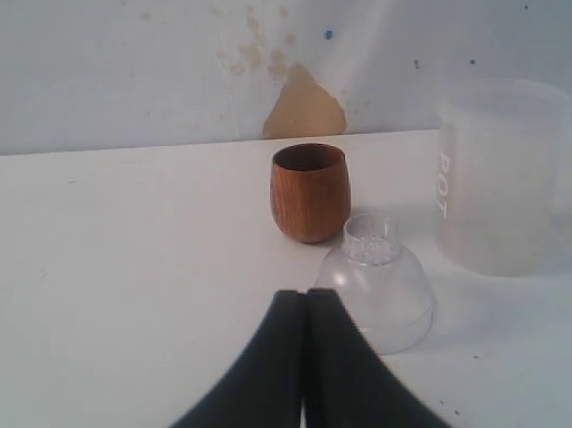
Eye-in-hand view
(1) What depth does the camera see the spot at pixel (276, 410) at? No need to be exact. Reply in plain English.
Solution: It's about 3 inches away.
(2) Of the spot at pixel (338, 315) and the spot at pixel (149, 214), which has the smaller depth? Reply in plain English.
Solution: The spot at pixel (338, 315), by the look of it.
(3) Estimate, in the real 3D scene, the distance from the spot at pixel (276, 410) to the spot at pixel (180, 103). No need to be exact. Reply in plain English.
Solution: About 27 inches apart.
(4) Which is the closer of the two, the spot at pixel (184, 237) or the spot at pixel (210, 53)? Reply in plain English.
Solution: The spot at pixel (184, 237) is closest.
